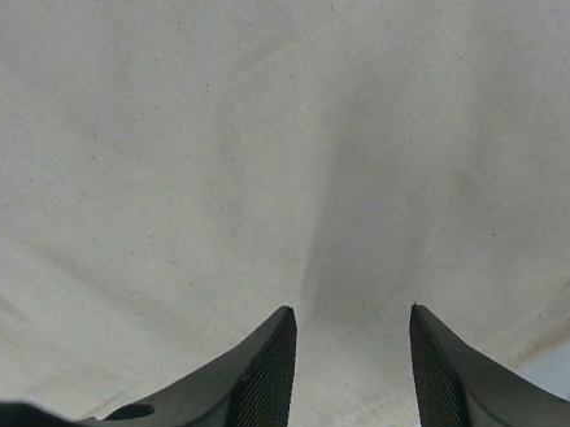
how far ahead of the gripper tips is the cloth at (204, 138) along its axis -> 38 millimetres.
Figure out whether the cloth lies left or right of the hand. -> Left.
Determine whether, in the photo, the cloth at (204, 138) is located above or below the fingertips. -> Above.
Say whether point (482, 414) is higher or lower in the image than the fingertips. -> Lower.
